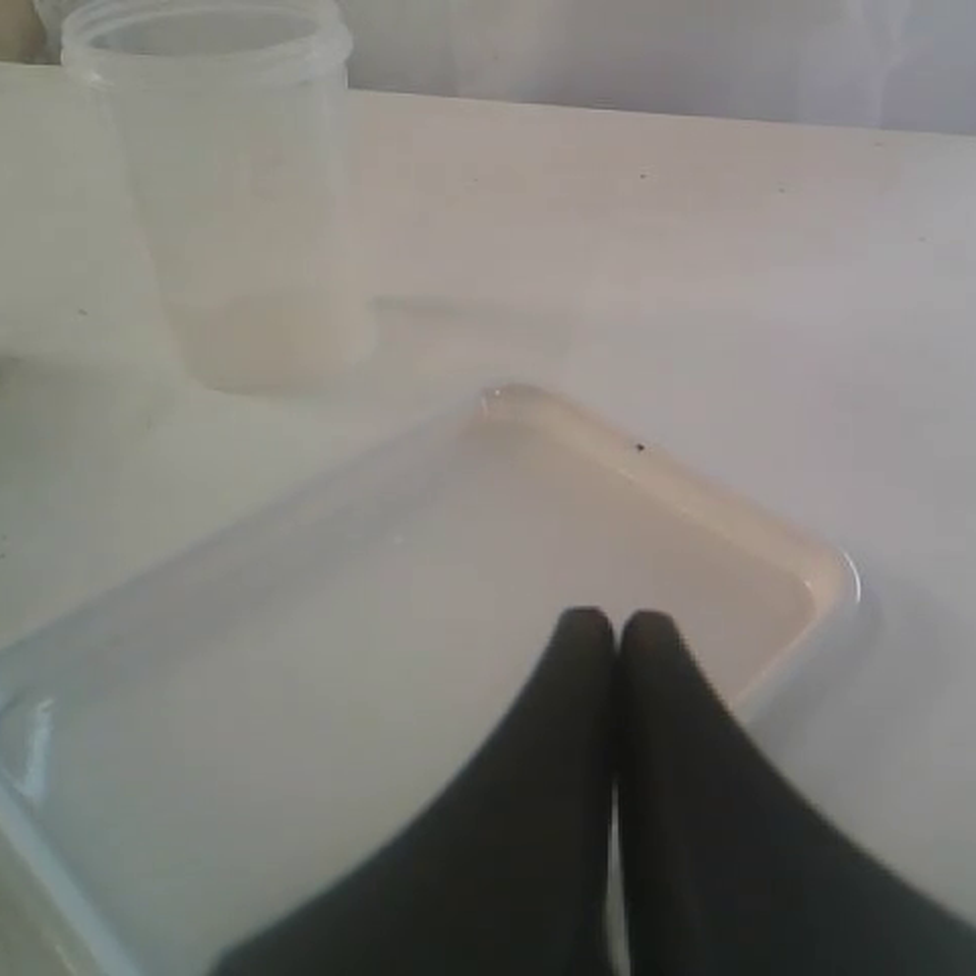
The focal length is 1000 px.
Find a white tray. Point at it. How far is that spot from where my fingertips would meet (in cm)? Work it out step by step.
Where the fingertips would meet: pixel (618, 728), depth ≈ 12.0 cm
White tray: pixel (204, 743), depth ≈ 26.8 cm
Ahead = object depth − fingertip depth = 26.8 − 12.0 = 14.8 cm
Right of the fingertips ≈ -10.8 cm
Down from the fingertips ≈ 4.5 cm
Distance = √(ahead² + right² + down²) = √(14.8² + (-10.8)² + 4.5²) = 18.9 cm
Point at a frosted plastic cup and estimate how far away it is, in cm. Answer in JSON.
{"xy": [222, 92], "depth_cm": 30.2}
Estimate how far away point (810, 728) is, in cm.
27.4
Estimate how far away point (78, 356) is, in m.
0.42
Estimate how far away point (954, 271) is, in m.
0.51
